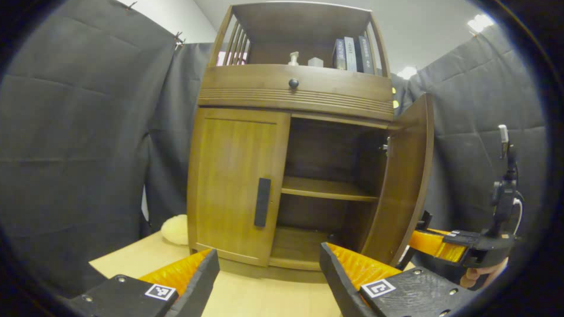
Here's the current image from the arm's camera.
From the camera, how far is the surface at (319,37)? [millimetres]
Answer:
707 mm
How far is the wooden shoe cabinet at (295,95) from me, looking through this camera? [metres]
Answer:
0.493 m
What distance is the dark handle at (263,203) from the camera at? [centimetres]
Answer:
47.4 cm
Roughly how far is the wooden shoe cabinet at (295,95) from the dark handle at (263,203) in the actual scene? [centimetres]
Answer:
34.2 cm
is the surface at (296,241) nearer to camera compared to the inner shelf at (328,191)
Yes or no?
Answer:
no
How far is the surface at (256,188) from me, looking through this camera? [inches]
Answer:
19.9 in
